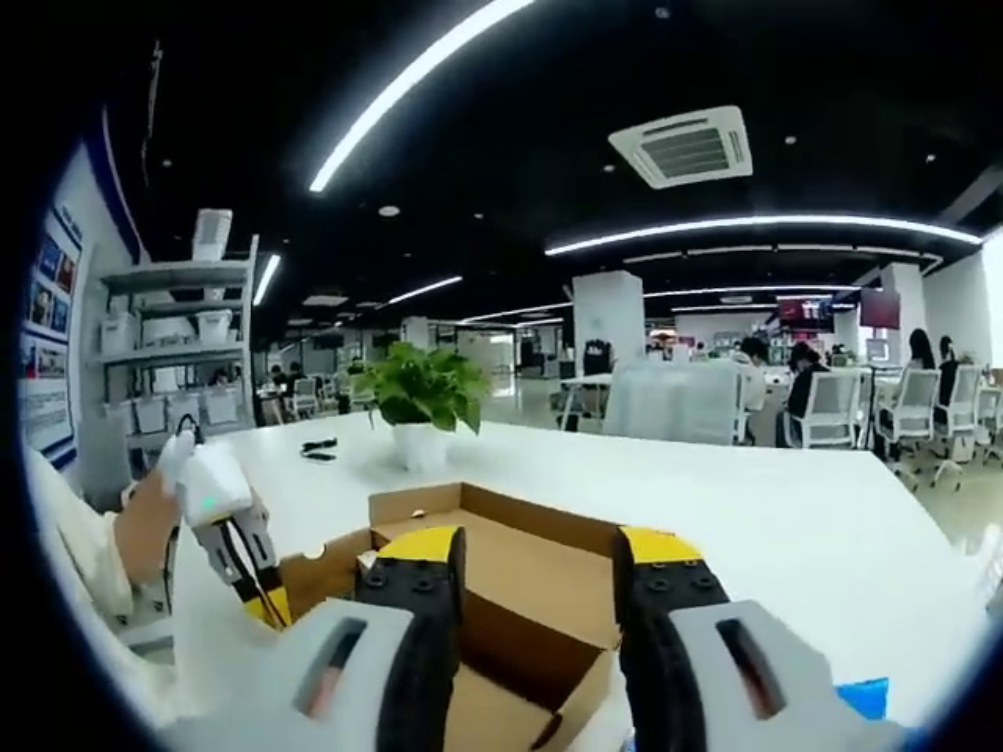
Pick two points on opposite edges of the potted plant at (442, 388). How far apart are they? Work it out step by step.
True size ≈ 25.7 cm
Endpoints: (389, 422), (477, 367)
Size in the image = √((477 - 389)² + (422 - 367)²) = 104 px
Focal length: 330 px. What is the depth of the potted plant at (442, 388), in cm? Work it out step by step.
Distance from the camera = focal length · true size / size in the image = 330 · 25.7 / 104 = 81.5 cm
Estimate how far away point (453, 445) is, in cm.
103.5
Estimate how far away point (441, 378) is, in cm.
76.3
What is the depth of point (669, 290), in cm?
477.9
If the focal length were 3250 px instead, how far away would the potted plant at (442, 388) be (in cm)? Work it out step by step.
Distance from the camera = focal length · true size / size in the image = 3250 · 25.7 / 104 = 803.1 cm
